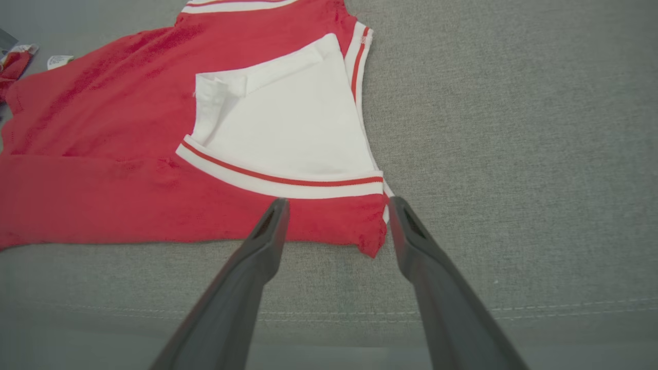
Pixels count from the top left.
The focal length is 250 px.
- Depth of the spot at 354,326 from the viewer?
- Estimated at 17.1 centimeters.
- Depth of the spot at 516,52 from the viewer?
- Estimated at 18.1 centimeters.
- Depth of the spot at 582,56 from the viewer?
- Estimated at 17.1 centimeters.
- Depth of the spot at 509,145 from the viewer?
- Estimated at 16.6 centimeters.
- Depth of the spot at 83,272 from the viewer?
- Estimated at 22.3 centimeters.
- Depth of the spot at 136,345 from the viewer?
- Estimated at 20.6 centimeters.
